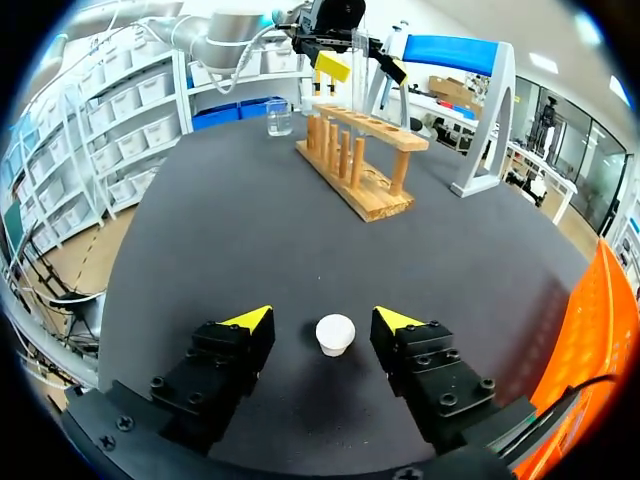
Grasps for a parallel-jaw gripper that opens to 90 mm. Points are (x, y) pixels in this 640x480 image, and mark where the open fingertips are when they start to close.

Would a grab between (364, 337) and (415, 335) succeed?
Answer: No

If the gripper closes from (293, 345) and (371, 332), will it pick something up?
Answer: Yes

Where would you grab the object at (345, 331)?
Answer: [[300, 336], [366, 346]]

